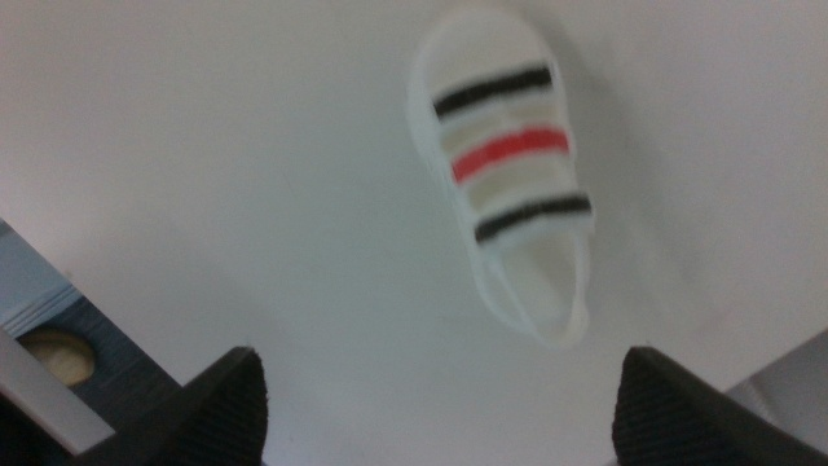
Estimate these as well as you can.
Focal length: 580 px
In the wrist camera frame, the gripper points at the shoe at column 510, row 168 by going up.
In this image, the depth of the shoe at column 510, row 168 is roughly 0.189 m.
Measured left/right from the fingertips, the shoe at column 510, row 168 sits 0.025 m right.
